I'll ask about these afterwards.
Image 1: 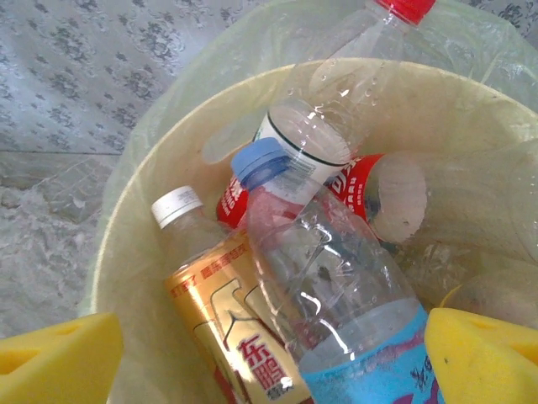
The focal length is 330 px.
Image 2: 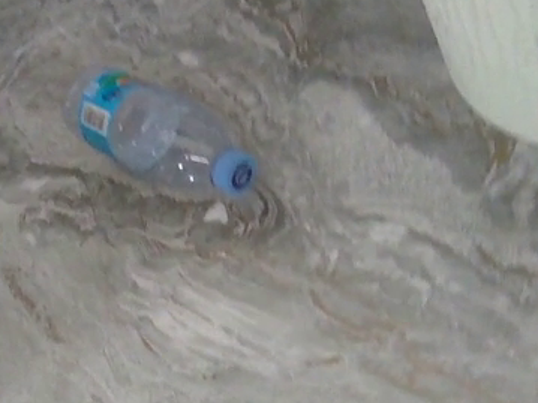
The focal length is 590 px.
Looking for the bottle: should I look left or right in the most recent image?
left

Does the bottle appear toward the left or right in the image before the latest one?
right

